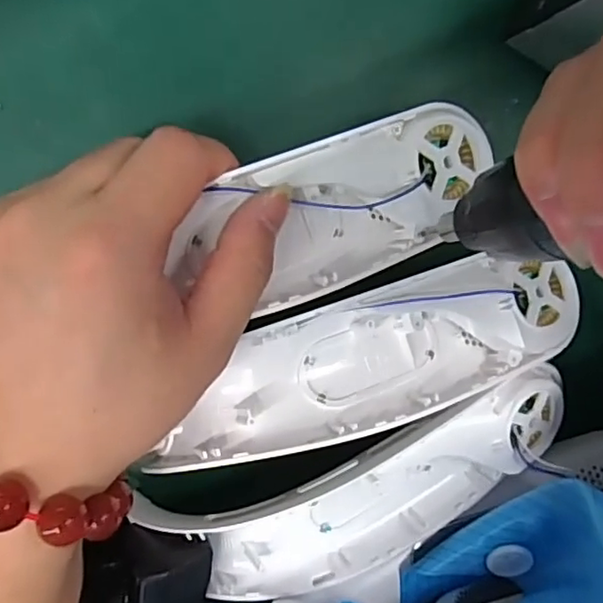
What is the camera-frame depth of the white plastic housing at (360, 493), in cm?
25.5
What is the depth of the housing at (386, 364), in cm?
23.8
